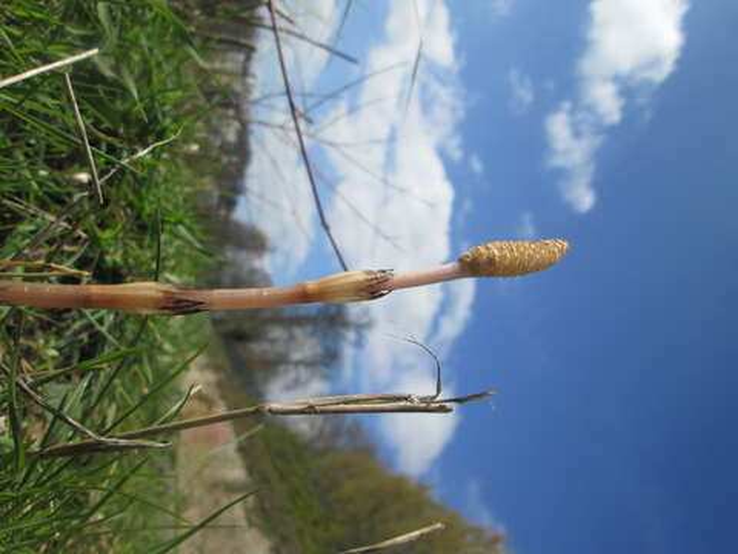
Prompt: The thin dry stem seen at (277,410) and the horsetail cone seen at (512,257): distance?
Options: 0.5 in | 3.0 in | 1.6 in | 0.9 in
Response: 3.0 in

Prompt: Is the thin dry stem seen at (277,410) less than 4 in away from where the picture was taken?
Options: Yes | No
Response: No

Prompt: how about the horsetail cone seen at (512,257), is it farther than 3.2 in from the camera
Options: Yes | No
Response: Yes

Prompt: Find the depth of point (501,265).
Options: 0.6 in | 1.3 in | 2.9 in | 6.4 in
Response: 6.4 in

